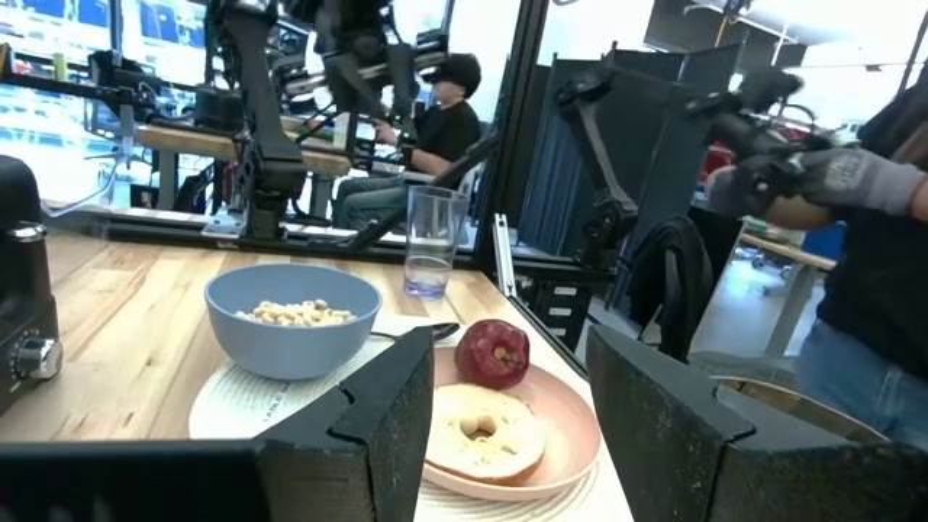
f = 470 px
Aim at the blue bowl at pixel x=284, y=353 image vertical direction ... Down.
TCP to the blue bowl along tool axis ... 0.234 m.
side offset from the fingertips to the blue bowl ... 0.159 m left.
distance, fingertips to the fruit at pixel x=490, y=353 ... 0.308 m.
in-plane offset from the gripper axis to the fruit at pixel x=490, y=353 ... 0.008 m right / 0.157 m down.
